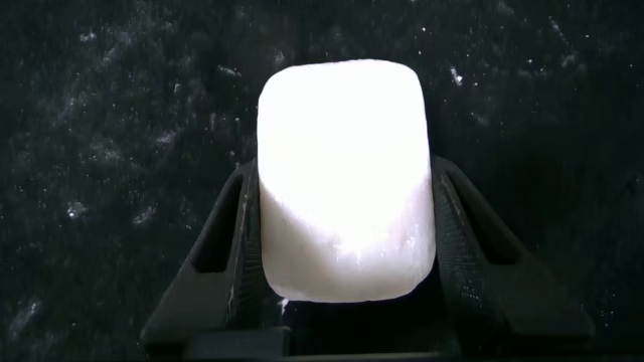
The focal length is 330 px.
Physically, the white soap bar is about 4 inches in length.
